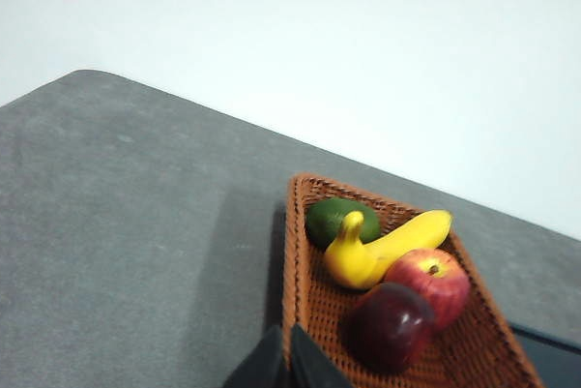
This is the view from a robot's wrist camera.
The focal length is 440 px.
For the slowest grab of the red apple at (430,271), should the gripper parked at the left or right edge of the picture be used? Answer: left
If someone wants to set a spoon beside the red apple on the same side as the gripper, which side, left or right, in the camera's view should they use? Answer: left
